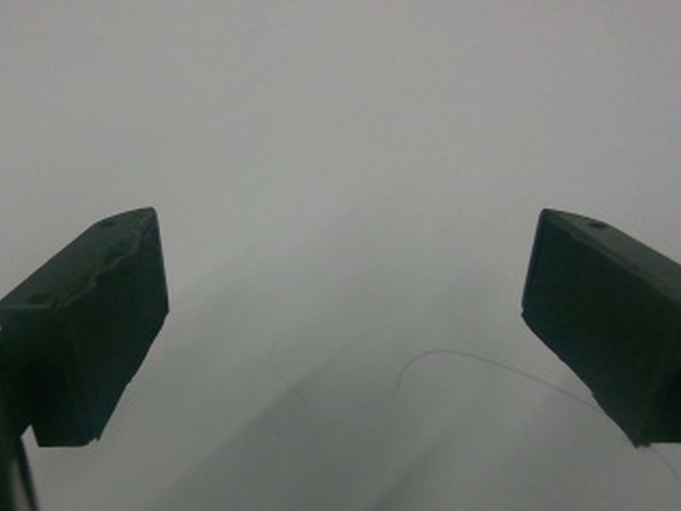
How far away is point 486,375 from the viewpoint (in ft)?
0.41

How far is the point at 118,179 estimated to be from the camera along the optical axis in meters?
0.17

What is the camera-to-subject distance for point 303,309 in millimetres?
139

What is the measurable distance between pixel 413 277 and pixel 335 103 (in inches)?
3.72

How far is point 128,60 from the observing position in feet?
0.75

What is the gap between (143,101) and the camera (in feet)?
0.67

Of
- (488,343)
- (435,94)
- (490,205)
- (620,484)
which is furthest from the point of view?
(435,94)

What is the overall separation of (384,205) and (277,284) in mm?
48

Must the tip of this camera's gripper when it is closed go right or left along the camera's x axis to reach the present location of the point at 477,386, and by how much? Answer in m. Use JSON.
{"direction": "right", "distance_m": 0.037}

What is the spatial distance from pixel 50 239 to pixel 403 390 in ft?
0.43

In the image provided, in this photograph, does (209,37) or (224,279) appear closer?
(224,279)

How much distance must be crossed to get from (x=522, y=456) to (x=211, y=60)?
8.31 inches

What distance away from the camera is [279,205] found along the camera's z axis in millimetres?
165

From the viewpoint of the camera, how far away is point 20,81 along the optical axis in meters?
0.22

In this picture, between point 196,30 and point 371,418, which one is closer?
point 371,418

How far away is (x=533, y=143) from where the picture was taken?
181 millimetres

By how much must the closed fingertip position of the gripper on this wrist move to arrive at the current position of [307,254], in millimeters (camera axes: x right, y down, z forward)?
(-10, 4, 44)

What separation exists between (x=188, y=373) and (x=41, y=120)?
150mm

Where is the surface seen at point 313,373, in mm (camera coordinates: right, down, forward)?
(-7, 32, 126)

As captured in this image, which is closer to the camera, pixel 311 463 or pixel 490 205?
pixel 311 463

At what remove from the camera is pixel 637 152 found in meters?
0.18

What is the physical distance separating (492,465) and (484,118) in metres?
0.13

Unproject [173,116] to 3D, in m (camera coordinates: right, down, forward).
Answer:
(-0.073, -0.061, 0.198)

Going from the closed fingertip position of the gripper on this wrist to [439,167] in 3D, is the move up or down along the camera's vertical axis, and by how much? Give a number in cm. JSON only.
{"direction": "up", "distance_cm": 2.8}

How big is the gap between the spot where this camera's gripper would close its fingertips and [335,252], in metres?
0.04

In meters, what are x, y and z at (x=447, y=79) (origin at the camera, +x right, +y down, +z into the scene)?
(0.048, -0.078, 0.208)

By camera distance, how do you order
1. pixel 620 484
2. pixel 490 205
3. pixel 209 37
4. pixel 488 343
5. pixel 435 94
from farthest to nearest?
pixel 209 37 > pixel 435 94 > pixel 490 205 > pixel 488 343 > pixel 620 484
